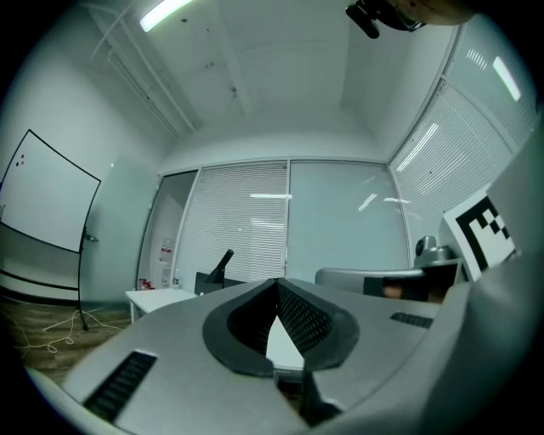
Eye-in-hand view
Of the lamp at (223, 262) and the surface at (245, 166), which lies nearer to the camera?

The lamp at (223, 262)

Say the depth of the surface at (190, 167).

165.6 centimeters

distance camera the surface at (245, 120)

183.8 centimeters

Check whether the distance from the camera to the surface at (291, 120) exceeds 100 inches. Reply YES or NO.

NO

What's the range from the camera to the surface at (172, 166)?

175.7 centimeters

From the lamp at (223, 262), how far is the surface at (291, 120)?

207.0 centimeters

